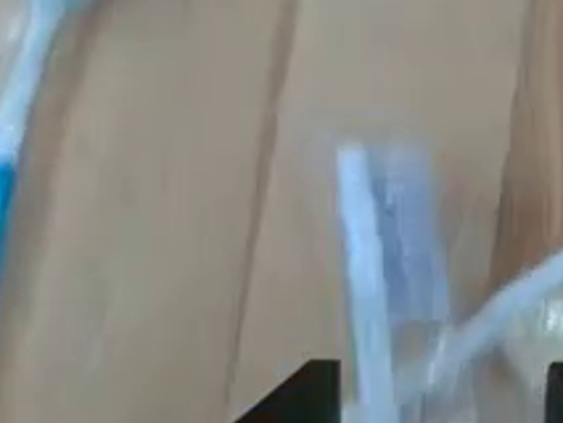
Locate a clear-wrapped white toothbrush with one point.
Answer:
(374,331)

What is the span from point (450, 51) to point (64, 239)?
0.08m

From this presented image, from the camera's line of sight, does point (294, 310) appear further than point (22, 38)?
No

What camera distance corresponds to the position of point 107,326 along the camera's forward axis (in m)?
0.17

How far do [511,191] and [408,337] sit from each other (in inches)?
1.27

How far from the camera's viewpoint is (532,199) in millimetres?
149

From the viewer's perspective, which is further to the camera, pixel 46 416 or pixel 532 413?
pixel 46 416

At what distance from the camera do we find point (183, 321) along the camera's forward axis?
0.529ft

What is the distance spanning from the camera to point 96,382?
0.16 meters

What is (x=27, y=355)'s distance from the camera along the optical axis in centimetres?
16.8

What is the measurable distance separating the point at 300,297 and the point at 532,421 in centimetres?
4.7

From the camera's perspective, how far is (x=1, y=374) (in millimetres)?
168

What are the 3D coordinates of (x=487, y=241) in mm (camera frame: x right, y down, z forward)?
(37, 5, 150)

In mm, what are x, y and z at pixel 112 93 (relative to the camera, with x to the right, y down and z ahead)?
(-33, -23, 175)

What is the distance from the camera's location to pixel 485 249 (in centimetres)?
15.0

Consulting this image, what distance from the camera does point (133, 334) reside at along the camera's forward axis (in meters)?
0.16
